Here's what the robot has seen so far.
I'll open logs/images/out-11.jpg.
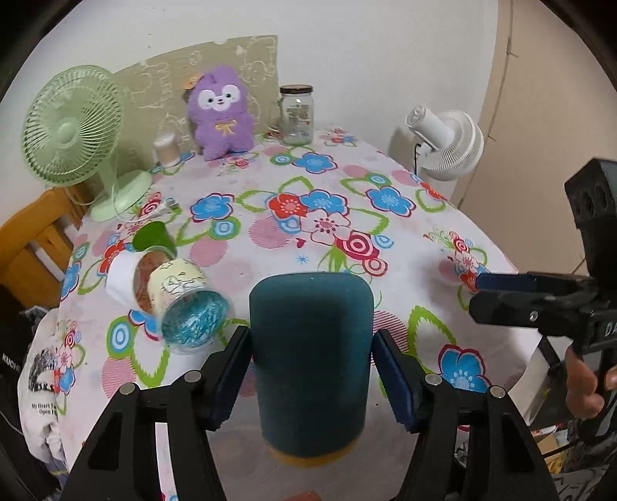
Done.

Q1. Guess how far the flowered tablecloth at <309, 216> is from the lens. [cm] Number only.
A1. 33.1

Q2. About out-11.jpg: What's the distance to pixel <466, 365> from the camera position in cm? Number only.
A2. 19.6

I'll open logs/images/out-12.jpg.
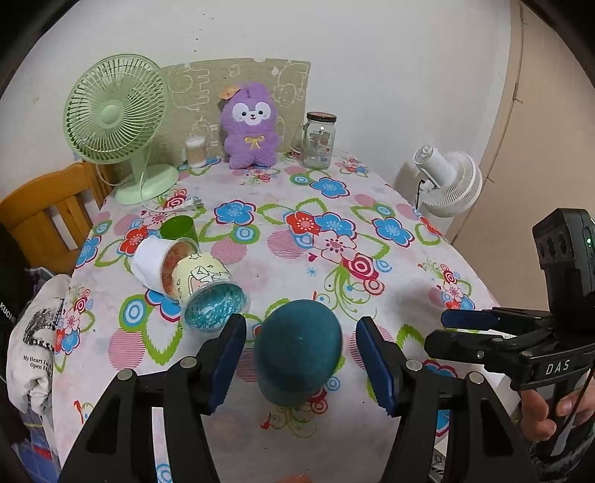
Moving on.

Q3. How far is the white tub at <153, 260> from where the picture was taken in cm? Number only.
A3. 21.4

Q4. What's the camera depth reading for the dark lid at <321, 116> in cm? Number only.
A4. 45.0

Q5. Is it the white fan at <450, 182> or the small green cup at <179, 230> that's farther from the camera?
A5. white fan

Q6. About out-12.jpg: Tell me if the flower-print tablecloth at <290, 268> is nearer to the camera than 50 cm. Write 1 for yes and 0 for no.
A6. 1

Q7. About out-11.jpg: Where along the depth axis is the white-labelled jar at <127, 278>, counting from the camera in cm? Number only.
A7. 18.1

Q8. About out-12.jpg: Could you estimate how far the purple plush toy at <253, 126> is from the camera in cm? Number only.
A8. 45.7

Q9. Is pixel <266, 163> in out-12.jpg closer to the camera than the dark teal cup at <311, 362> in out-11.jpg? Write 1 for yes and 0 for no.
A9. 0

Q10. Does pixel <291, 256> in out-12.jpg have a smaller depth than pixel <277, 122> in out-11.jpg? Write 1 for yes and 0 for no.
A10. 1

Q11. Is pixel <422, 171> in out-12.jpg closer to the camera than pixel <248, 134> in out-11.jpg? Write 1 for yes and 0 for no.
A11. 0

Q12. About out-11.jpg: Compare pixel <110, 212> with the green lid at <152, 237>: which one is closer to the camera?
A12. green lid at <152, 237>

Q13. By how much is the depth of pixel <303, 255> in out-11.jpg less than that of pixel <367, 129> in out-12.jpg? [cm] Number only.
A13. 37.5

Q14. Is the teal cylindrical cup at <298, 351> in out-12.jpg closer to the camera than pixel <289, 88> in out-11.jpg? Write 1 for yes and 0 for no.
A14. 1

